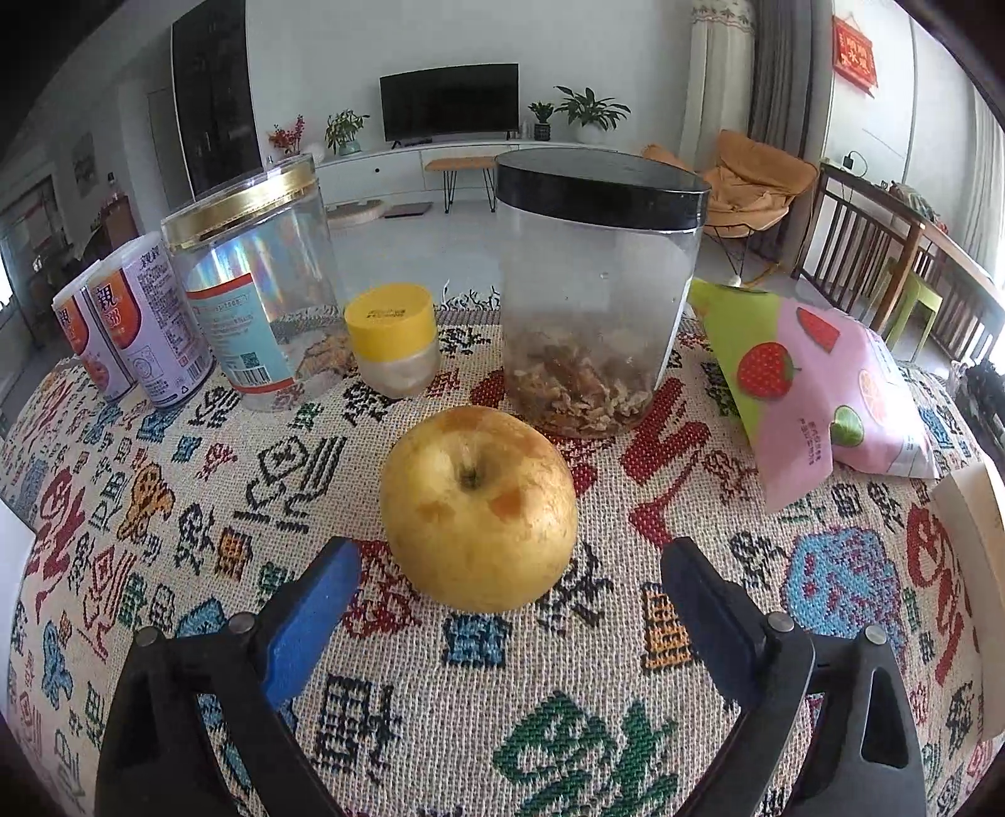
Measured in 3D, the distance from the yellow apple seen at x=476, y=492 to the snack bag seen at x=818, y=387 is 6 inches.
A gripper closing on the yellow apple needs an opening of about 2 inches.
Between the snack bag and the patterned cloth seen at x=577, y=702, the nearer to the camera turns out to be the patterned cloth.
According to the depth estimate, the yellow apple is 4 inches from the camera.
